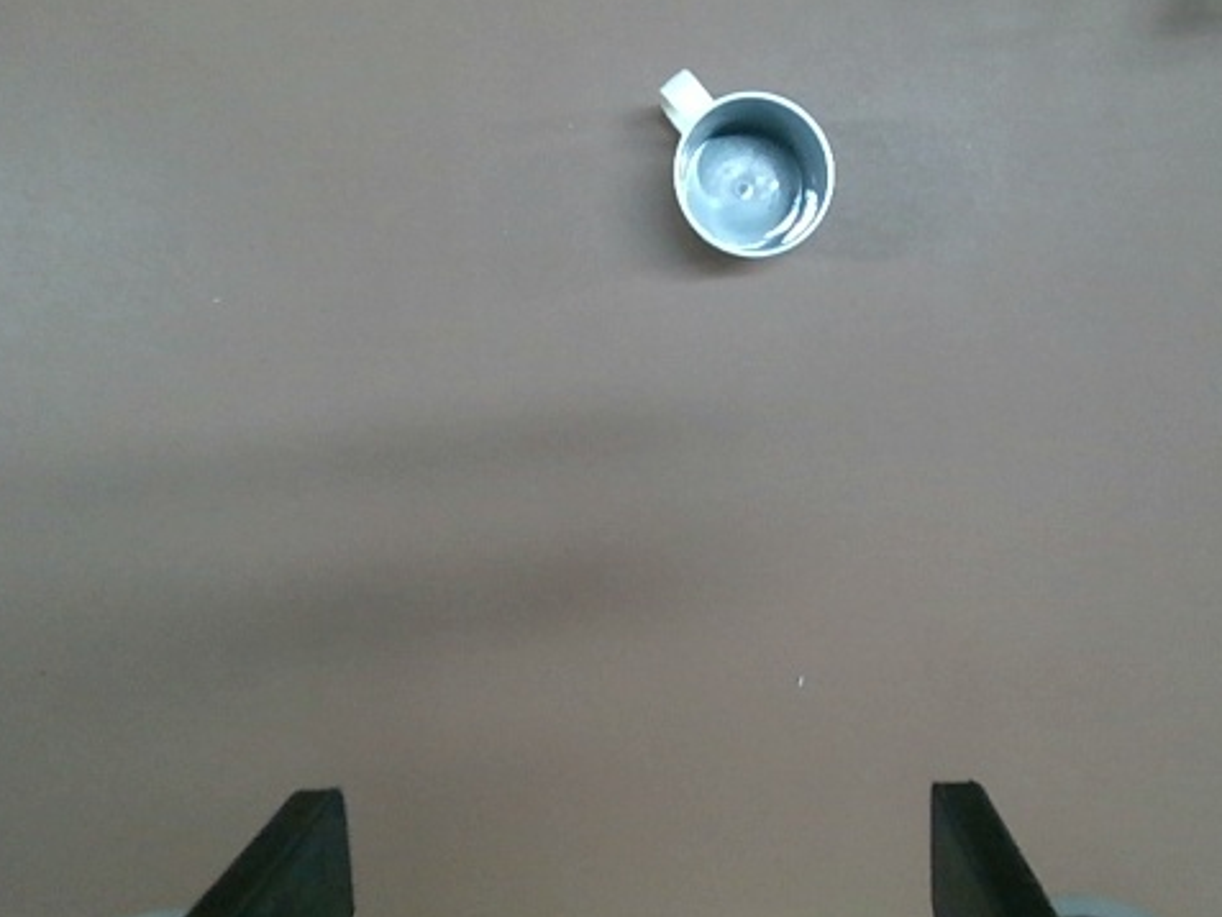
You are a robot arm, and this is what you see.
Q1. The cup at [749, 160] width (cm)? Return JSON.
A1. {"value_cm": 9}

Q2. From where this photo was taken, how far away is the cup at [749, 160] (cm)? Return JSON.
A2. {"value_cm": 59}

